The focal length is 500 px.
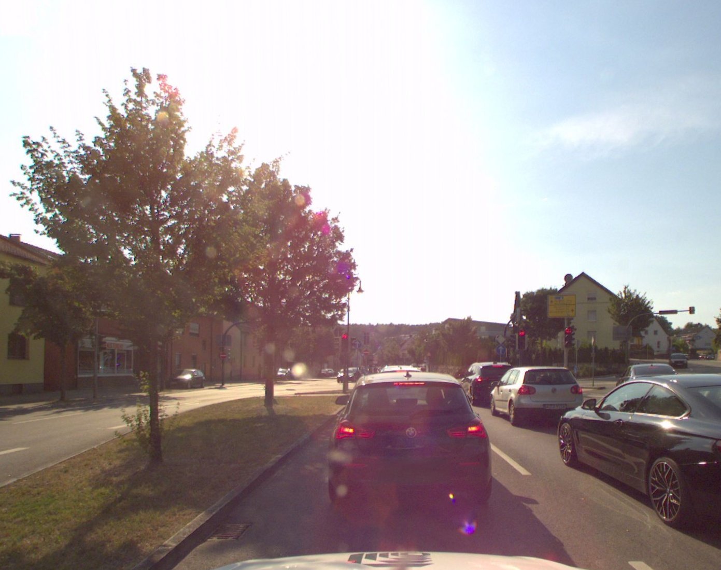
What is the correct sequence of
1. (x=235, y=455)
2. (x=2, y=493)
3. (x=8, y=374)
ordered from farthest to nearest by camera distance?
1. (x=8, y=374)
2. (x=235, y=455)
3. (x=2, y=493)

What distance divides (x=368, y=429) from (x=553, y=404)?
8.03 meters

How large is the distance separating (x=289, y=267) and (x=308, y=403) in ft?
17.1

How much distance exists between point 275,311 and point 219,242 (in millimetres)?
11341

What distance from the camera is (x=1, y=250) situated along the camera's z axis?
1036 inches

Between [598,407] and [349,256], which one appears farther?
[349,256]

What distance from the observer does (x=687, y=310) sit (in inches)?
1918

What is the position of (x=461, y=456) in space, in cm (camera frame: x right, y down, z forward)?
(100, 166, 470)

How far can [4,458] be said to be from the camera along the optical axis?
8.31 metres

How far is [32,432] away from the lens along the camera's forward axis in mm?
11952

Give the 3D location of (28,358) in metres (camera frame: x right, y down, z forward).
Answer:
(-17.72, 4.02, 27.55)

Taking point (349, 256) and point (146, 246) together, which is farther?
point (349, 256)

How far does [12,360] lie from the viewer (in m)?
26.4

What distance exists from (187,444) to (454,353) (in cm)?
6258

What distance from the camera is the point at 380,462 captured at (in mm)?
4705

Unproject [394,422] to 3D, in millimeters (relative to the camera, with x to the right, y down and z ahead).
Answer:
(346, 1343, 4812)

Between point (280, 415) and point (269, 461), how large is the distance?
23.2 feet

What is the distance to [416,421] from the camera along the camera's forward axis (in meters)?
4.72

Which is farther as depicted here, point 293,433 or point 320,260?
point 320,260

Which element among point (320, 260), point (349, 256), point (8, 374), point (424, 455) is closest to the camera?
point (424, 455)

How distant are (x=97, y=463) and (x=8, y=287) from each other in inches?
724

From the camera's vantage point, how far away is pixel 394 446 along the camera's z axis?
15.5 ft

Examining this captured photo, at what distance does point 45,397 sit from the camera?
2613 cm
